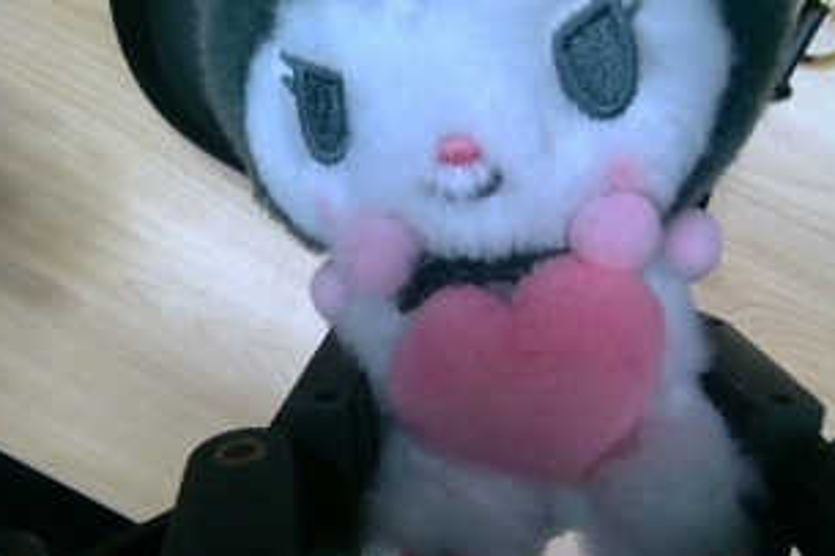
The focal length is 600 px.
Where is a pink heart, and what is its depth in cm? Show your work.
Pixel: (524, 373)
Edge pixels: (409, 333), (653, 394)
Apparent span = sqrt((653 - 409)^2 + (394 - 333)^2) = 252 px
Actual span ≈ 2.8 cm
Depth = focal length * actual span / apparent span = 600 * 2.8 / 252 = 6.7 cm
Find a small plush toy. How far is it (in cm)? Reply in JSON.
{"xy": [488, 143], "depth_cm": 5.9}
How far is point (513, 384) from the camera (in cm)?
6.4
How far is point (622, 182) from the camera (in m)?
0.06
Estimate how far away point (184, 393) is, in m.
0.34
